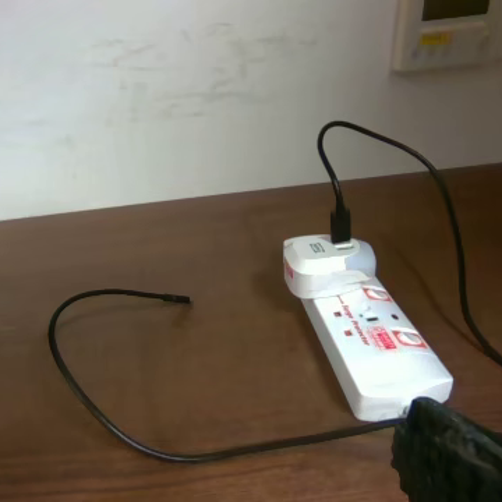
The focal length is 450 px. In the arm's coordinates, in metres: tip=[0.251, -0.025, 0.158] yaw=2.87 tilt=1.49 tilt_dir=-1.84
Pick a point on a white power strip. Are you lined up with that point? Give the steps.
White power strip: at (378, 346)
Going straight down, the gripper lands: below the image
Error right in the image ≈ 0.114 m
Error up in the image ≈ 0.174 m
Image right, in the arm's axes = (cos(yaw), sin(yaw)) = (cos(2.87), sin(2.87)) = (-0.963, 0.268)
Image up, in the arm's axes = (-sin(yaw), cos(yaw)) = (-0.268, -0.963)
Move = error right × image right + error up × image up = 0.114 × (-0.963, 0.268) + 0.174 × (-0.268, -0.963) = (-0.156, -0.137) m
New position = tip + move = (0.251, -0.025) + (-0.156, -0.137) = (0.095, -0.162) m
Distance to move = √((-0.156)² + (-0.137)²) = 0.208 m
Lined up (within 0.02 m)? 0.208 ≥ 0.02, so no
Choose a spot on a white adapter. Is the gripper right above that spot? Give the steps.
White adapter: at (326, 262)
Going straight down, the gripper lands: below the image
Error right in the image ≈ 0.096 m
Error up in the image ≈ 0.242 m
Image right, in the arm's axes = (cos(yaw), sin(yaw)) = (cos(2.87), sin(2.87)) = (-0.963, 0.268)
Image up, in the arm's axes = (-sin(yaw), cos(yaw)) = (-0.268, -0.963)
Move = error right × image right + error up × image up = 0.096 × (-0.963, 0.268) + 0.242 × (-0.268, -0.963) = (-0.157, -0.207) m
New position = tip + move = (0.251, -0.025) + (-0.157, -0.207) = (0.094, -0.232) m
Distance to move = √((-0.157)² + (-0.207)²) = 0.260 m
Lined up (within 0.02 m)? 0.260 ≥ 0.02, so no
